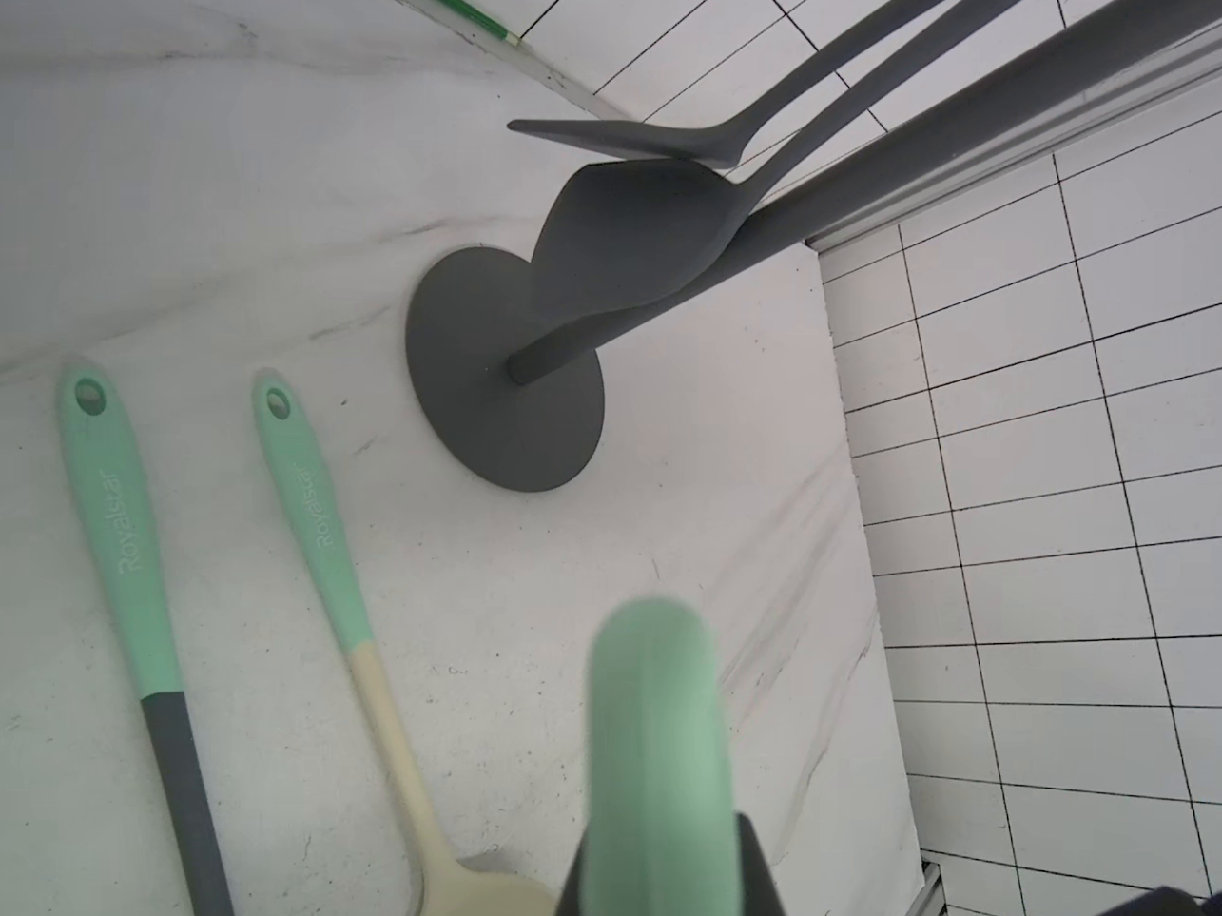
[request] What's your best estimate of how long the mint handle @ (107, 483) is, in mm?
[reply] About 112 mm
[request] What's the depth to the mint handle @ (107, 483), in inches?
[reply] About 8.8 in
